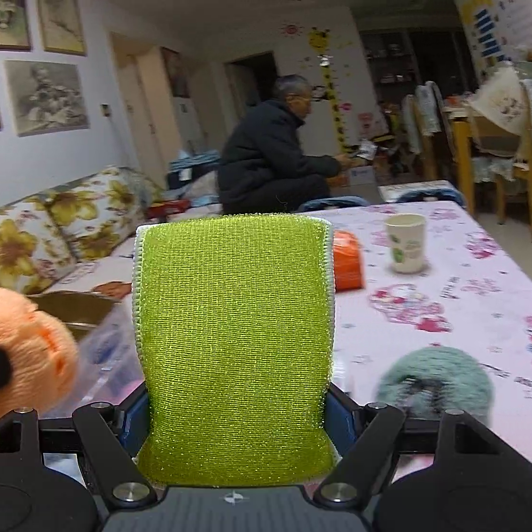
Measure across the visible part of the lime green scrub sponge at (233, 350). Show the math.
True size ≈ 6.6 cm
Edges: (137, 353), (332, 348)
Apparent size = √((332 − 137)² + (353 − 348)²) = 195 px
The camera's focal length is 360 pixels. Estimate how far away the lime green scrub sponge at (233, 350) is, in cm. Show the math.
Depth = focal length × true size ÷ apparent size = 360 × 6.6 ÷ 195 = 12.2 cm
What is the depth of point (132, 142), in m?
2.176
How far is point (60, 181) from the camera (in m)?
1.634
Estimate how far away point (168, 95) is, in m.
2.714
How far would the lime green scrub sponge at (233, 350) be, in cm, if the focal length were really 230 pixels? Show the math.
Depth = focal length × true size ÷ apparent size = 230 × 6.6 ÷ 195 = 7.8 cm
